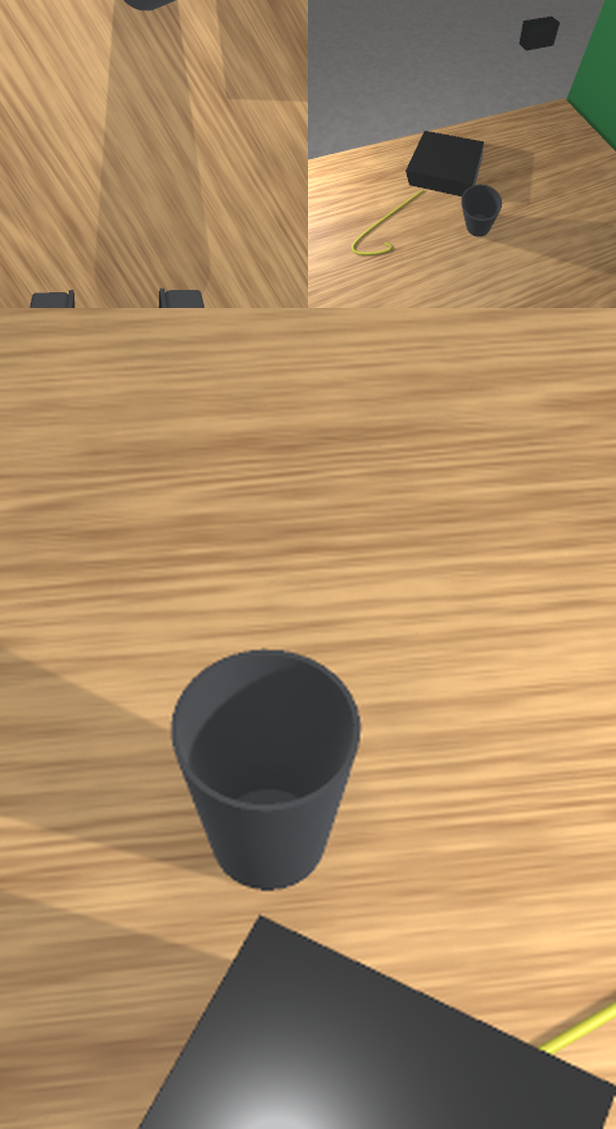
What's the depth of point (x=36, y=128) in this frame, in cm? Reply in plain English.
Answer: Roughly 46.8cm from the viewpoint.
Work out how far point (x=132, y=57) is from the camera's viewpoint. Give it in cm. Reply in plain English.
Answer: Approximately 47.8cm.
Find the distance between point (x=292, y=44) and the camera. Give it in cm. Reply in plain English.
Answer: Roughly 50.6cm.
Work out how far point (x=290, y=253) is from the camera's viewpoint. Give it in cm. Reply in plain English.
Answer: Estimated at 53.1cm.
